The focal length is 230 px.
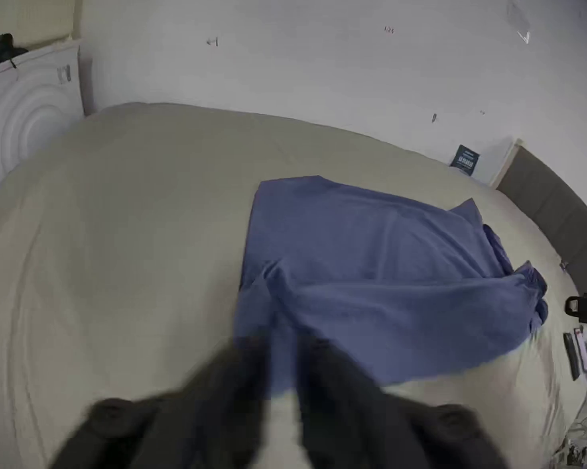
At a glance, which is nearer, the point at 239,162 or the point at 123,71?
the point at 239,162

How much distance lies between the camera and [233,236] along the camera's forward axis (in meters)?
0.295

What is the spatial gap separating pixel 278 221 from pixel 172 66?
882 millimetres

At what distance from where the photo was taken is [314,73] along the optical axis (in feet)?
2.402

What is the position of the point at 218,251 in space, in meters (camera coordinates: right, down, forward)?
(-0.093, 0.021, 0.272)

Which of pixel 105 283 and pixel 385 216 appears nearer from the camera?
pixel 105 283

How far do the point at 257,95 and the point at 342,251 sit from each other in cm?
77.9

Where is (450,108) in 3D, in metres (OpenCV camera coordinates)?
(0.730, -0.580, 0.781)

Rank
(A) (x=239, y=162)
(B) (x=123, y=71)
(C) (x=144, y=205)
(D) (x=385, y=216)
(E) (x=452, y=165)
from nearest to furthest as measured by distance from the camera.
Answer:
(C) (x=144, y=205) → (D) (x=385, y=216) → (A) (x=239, y=162) → (B) (x=123, y=71) → (E) (x=452, y=165)

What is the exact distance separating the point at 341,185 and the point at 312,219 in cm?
12.0

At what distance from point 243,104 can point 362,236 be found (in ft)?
2.551

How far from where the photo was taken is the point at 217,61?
681 millimetres

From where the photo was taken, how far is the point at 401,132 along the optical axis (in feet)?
2.919

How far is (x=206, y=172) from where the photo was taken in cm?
39.6

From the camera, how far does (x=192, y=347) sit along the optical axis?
0.605 feet

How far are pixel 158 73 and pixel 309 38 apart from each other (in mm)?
627

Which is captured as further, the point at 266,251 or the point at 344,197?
the point at 344,197

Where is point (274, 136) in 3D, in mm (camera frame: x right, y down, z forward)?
(-54, -281, 606)

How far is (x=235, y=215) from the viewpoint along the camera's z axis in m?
0.327

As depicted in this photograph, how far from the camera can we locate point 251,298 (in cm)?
23.2

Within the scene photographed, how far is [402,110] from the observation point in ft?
2.688

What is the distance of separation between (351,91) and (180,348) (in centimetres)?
97.0

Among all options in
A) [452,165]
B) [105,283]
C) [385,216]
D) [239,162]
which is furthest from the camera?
[452,165]
